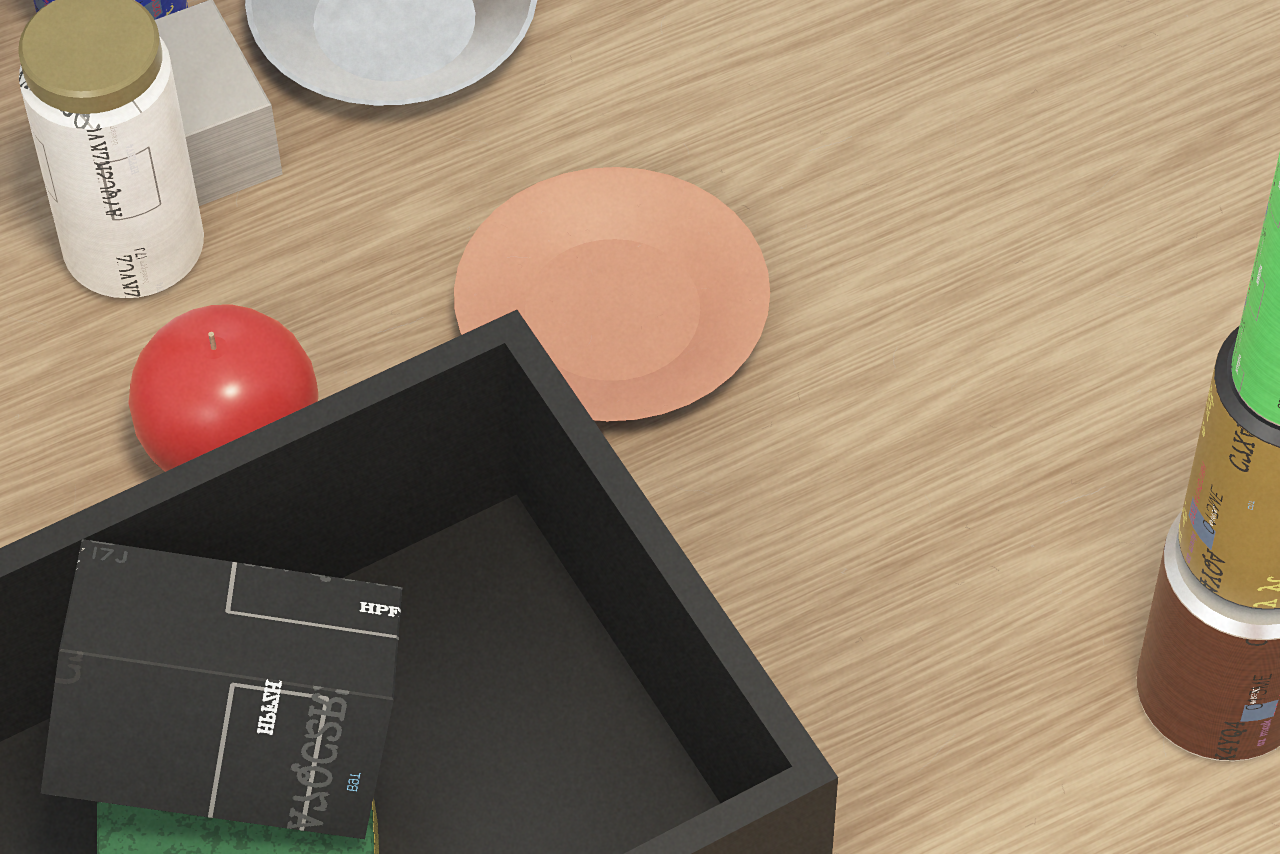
**Question:** which of the plate near (622, 286) and the spot at (1203, 434) does the camera see from farther away
**Answer:** plate near (622, 286)

**Question:** Could you check which is nearer to the camera, the spot at (978, 61) or the box near (222, 690)?
**Answer:** box near (222, 690)

**Question:** Would you say the block near (219, 104) sits under 0.9 metres away from the camera? Answer yes or no.
**Answer:** no

**Question:** Under 2.4 metres from the camera, the jar near (111, 145)? Answer yes or no.
**Answer:** yes

**Question:** Which of the two, the spot at (1257, 729) or the spot at (778, 143), is further from the camera?
**Answer:** spot at (778, 143)

**Question:** Give me the depth of the spot at (1047, 306). Use meters. Number only.
**Answer:** 1.58

**Question:** More than 0.8 metres between the camera and the spot at (404, 79)? Answer yes or no.
**Answer:** yes

